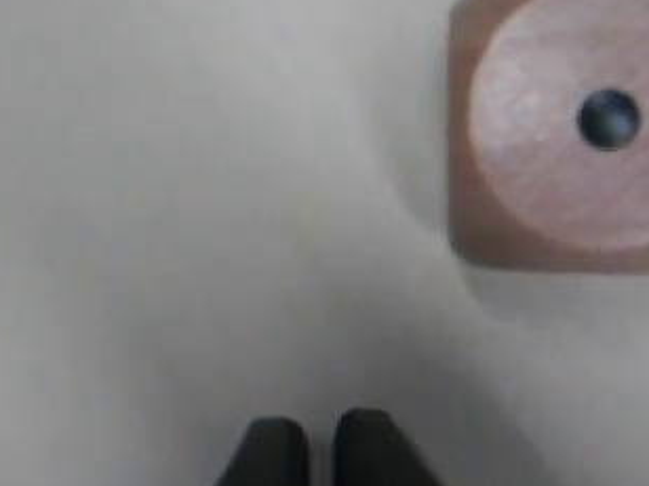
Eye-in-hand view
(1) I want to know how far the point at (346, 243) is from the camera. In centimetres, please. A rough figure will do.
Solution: About 13 centimetres.
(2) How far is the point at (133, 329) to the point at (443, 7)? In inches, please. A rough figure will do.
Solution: About 2 inches.
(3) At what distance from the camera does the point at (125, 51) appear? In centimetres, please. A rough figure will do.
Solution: About 13 centimetres.
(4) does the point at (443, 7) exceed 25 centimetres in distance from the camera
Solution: No.
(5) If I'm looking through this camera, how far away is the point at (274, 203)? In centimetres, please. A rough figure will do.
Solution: About 13 centimetres.
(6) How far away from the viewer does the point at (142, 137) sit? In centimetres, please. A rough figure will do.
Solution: About 13 centimetres.
